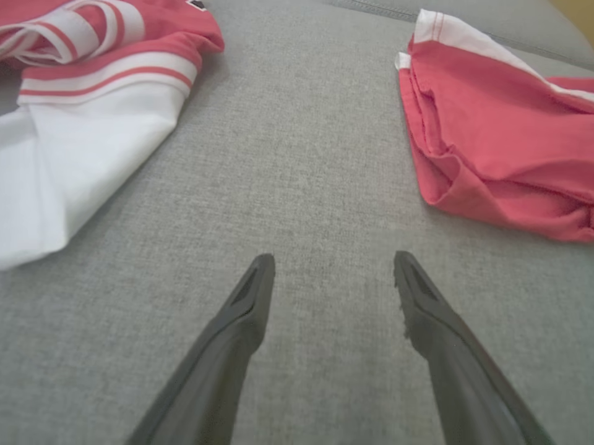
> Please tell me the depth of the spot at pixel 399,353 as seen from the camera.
The range from the camera to the spot at pixel 399,353 is 0.111 m.
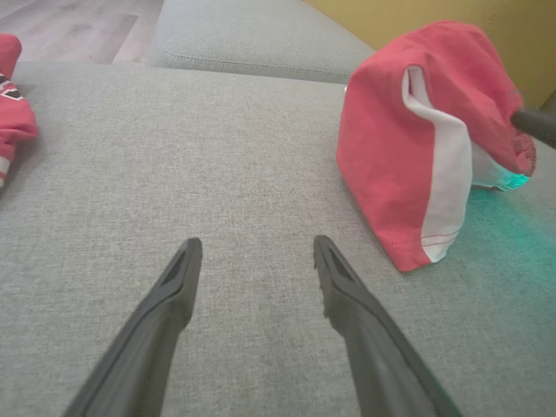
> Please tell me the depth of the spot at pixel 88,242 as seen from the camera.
The range from the camera to the spot at pixel 88,242 is 0.144 m.
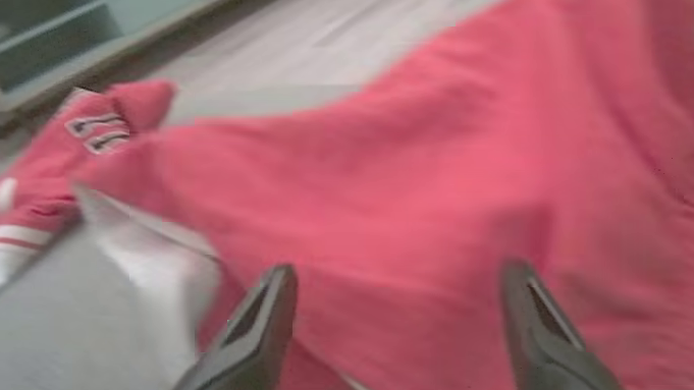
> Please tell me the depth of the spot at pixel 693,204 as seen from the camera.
The range from the camera to the spot at pixel 693,204 is 0.112 m.
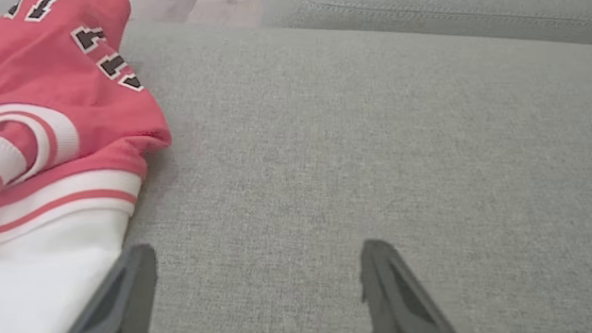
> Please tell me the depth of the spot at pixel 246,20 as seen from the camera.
The range from the camera to the spot at pixel 246,20 is 1.439 m.
